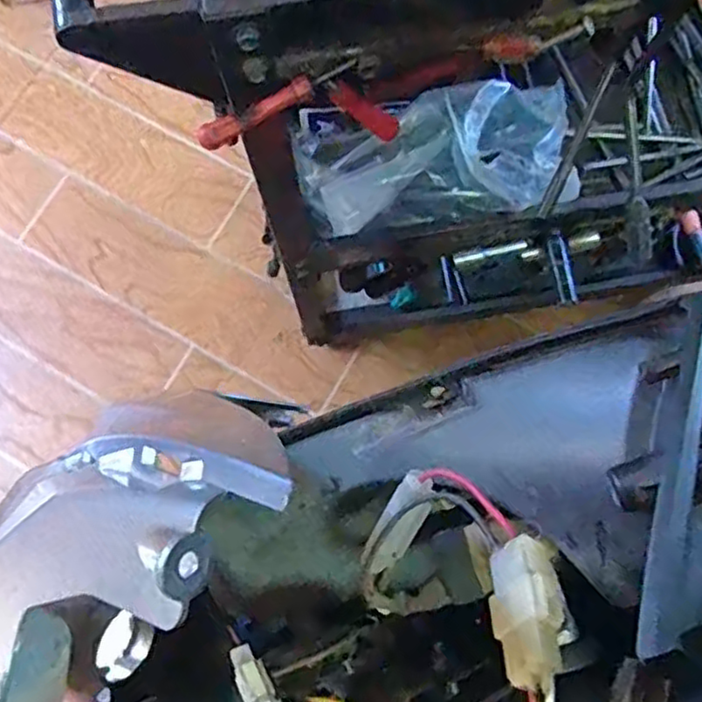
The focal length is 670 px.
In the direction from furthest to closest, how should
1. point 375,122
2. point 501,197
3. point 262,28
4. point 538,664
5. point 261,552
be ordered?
point 501,197, point 375,122, point 261,552, point 262,28, point 538,664

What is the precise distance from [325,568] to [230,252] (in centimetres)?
82.9

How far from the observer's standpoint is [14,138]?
46.21 inches

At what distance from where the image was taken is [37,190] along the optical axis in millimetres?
1169

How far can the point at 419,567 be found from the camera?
319 mm

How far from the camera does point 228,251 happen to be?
1.14 m

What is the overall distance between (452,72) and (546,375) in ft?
1.71

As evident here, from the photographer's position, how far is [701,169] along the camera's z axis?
670mm

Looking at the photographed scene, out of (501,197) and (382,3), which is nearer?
(382,3)

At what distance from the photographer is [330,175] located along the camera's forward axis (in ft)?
2.17

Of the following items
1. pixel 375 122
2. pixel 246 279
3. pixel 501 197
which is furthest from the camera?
pixel 246 279

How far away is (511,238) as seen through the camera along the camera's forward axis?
0.68 meters

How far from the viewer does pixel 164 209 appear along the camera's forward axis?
46.02 inches

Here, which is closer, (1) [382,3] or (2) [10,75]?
(1) [382,3]

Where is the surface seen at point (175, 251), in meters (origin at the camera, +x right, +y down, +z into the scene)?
(-0.300, -0.169, 1.146)

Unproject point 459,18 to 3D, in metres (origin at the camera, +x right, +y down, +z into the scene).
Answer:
(0.057, -0.175, 0.353)

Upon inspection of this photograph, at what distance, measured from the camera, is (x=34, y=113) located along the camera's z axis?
118.3 cm

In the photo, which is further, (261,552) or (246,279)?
(246,279)

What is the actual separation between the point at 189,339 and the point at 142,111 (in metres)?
0.42

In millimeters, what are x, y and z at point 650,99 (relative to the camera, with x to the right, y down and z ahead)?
(302, -254, 679)

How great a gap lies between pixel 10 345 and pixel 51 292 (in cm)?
10.7

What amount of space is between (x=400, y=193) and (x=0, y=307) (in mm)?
773

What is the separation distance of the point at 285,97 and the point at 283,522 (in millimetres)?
232
